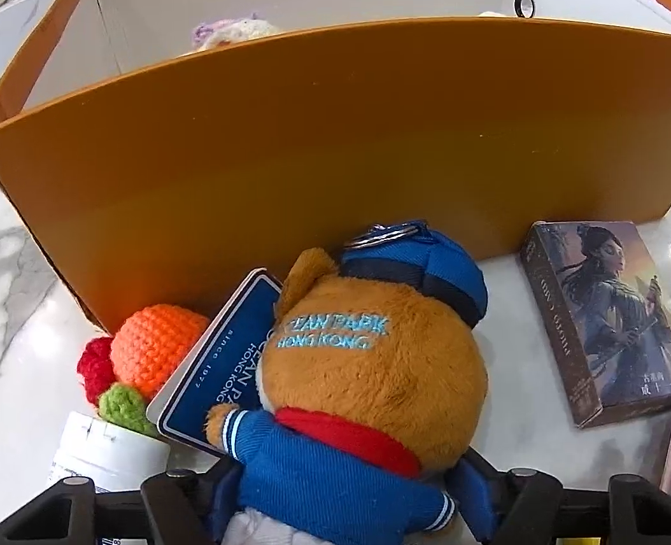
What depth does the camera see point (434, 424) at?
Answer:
Estimated at 112 mm.
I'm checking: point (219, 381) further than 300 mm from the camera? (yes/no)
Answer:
No.
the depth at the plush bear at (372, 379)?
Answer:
The depth is 112 mm.
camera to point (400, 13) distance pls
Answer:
About 310 mm.
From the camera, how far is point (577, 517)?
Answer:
79 mm from the camera.
